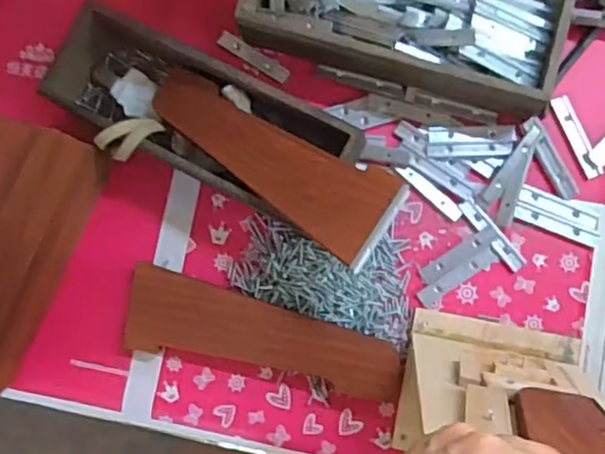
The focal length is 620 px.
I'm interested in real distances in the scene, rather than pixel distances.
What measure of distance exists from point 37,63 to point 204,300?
11.78 inches

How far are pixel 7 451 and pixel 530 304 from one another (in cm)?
114.2

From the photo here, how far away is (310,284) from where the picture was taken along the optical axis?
0.557 m

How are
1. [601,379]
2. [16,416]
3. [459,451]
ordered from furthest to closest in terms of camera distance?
[16,416] → [601,379] → [459,451]

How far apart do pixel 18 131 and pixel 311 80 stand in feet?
0.882

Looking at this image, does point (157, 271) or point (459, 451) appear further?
point (157, 271)

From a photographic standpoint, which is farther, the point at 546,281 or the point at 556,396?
the point at 546,281

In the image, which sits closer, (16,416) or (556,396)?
(556,396)

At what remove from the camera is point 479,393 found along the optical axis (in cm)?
41.8

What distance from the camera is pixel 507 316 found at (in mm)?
557

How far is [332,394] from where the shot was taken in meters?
0.560

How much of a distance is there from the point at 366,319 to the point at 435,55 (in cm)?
24.2

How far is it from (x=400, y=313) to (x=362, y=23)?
0.263 meters

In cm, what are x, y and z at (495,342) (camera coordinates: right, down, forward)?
(17.1, 10.2, 54.5)

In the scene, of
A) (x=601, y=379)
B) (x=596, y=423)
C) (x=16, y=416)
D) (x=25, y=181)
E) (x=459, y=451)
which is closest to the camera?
(x=459, y=451)

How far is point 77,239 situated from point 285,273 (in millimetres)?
202

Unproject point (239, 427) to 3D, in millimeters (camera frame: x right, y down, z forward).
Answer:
(-57, 183, 567)

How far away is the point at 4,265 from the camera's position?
18.99 inches

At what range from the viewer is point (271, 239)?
22.66 inches

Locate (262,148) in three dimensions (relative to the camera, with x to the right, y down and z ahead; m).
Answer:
(-0.033, -0.066, 0.514)

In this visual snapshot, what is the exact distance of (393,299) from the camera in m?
0.562

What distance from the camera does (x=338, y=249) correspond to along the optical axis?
1.553 feet

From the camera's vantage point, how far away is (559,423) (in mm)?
376
